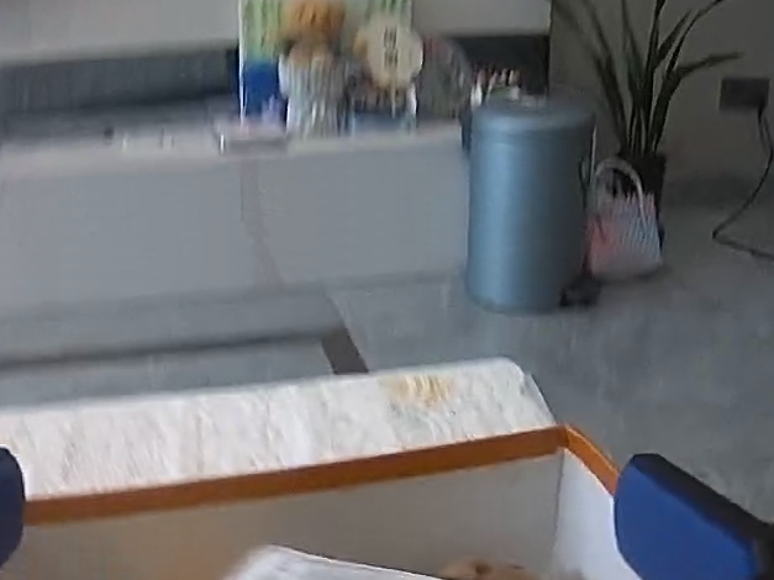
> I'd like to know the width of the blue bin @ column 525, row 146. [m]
0.228m.
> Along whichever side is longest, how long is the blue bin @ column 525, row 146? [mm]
419mm.
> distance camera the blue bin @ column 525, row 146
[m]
1.695m.
